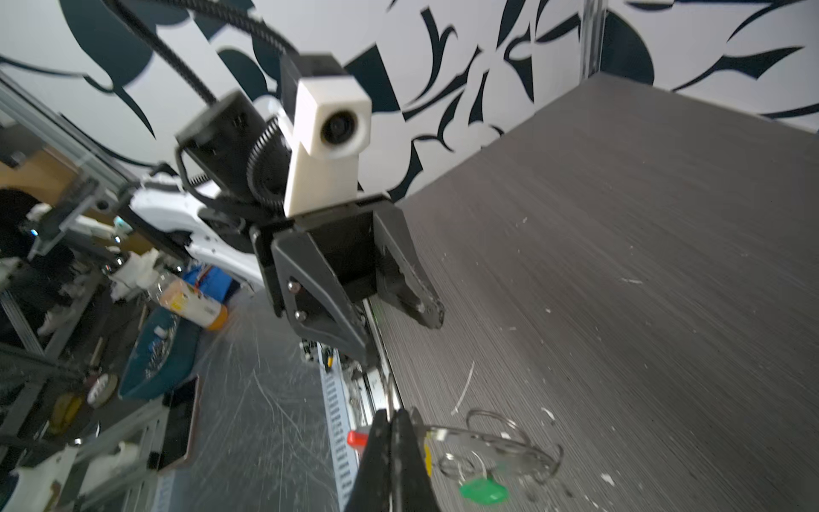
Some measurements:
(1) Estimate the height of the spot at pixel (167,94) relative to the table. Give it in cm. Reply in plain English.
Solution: Relative to the table, the height of the spot at pixel (167,94) is 39.4 centimetres.
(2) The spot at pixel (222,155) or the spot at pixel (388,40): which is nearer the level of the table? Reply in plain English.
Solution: Of the spot at pixel (222,155) and the spot at pixel (388,40), the spot at pixel (388,40) is lower.
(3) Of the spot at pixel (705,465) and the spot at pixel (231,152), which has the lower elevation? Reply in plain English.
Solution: Of the spot at pixel (705,465) and the spot at pixel (231,152), the spot at pixel (705,465) is lower.
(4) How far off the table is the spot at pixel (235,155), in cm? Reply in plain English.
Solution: Relative to the table, the height of the spot at pixel (235,155) is 37.9 centimetres.
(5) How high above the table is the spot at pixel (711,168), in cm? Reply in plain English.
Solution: The spot at pixel (711,168) is 0.0 centimetres above the table.
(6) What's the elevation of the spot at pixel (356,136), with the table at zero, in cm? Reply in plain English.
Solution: Relative to the table, the height of the spot at pixel (356,136) is 37.5 centimetres.
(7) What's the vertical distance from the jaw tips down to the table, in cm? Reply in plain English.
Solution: The fingertips are 34.6 centimetres off the table.
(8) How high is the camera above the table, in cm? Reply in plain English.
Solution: The lens's height over the table is 44.2 centimetres.
